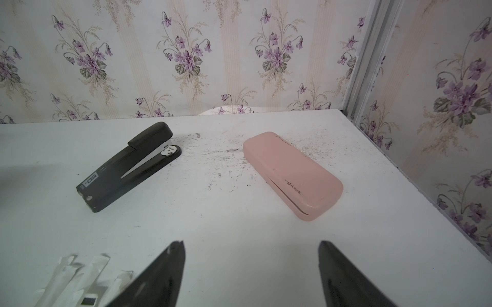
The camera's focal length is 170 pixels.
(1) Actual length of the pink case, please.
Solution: 15.9 centimeters
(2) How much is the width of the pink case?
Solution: 7.1 centimeters
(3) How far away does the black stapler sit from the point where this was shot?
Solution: 25.8 centimeters
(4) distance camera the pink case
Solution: 24.3 centimeters
